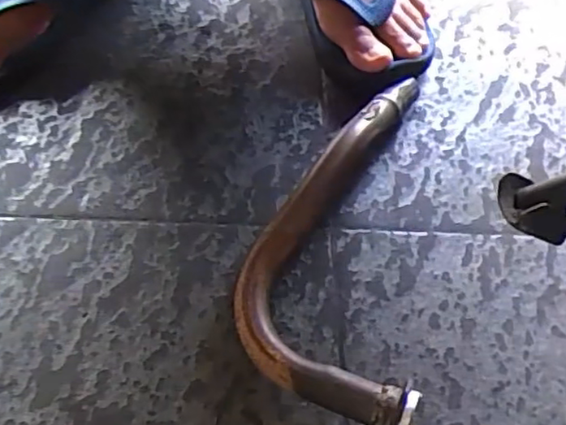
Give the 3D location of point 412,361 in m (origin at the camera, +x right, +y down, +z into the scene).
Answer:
(0.086, 0.100, 0.418)

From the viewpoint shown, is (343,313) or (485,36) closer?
(343,313)

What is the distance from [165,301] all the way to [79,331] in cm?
5.9

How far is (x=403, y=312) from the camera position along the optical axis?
1.431 feet

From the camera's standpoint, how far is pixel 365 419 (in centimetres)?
35.9

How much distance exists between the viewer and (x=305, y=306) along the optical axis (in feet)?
1.414

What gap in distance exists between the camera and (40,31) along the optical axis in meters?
0.504

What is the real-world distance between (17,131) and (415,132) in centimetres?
31.9

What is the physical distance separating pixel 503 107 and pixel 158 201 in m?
0.305

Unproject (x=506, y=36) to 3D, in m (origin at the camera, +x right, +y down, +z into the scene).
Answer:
(0.208, -0.164, 0.588)

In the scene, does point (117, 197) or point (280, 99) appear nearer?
point (117, 197)

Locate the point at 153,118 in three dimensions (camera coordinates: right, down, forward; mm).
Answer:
(-104, -75, 496)

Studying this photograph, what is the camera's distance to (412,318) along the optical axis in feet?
1.425

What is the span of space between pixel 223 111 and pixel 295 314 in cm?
18.1

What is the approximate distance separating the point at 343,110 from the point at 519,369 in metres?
0.245

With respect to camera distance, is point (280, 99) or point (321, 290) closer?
point (321, 290)

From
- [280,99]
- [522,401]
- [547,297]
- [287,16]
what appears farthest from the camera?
[287,16]

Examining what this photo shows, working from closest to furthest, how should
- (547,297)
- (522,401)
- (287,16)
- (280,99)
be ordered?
(522,401)
(547,297)
(280,99)
(287,16)

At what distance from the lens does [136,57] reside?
1.751 feet

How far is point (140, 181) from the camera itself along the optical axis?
0.469 m

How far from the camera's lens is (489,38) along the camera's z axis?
58.4 centimetres

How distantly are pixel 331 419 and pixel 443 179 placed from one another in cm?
21.2

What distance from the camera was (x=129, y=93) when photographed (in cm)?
50.9
